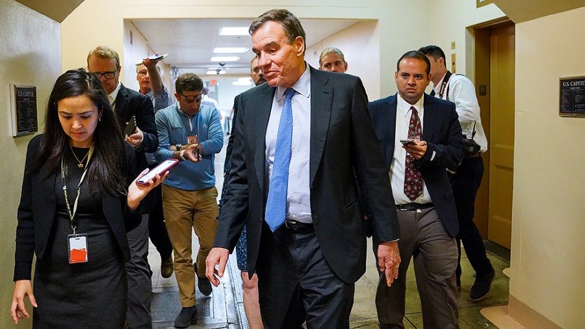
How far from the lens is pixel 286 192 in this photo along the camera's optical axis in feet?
6.81

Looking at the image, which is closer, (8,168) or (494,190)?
(8,168)

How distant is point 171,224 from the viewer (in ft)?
12.0

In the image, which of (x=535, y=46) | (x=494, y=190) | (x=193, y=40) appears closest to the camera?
(x=535, y=46)

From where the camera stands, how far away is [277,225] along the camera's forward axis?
81.4 inches

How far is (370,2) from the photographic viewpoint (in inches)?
253

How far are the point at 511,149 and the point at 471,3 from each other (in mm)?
1532

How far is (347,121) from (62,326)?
1421 millimetres

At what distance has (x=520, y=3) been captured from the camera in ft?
10.2

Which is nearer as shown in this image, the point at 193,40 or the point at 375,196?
the point at 375,196

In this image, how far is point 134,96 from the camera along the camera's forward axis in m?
3.25

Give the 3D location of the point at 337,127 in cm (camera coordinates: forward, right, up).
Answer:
(205, 18, 15)

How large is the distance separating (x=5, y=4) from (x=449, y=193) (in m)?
2.46

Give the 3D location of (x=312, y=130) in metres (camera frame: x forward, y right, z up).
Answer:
(2.04, 0.08, 0.14)

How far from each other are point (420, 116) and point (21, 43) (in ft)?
7.16

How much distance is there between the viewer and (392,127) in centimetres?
287

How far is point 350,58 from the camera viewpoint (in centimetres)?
813

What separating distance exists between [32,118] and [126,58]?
4.07 m

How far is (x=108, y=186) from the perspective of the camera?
6.72ft

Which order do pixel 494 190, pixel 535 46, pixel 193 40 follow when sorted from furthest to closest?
pixel 193 40, pixel 494 190, pixel 535 46

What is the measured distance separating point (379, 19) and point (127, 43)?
131 inches

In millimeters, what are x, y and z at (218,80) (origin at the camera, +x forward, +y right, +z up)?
(27906, -4109, 4612)
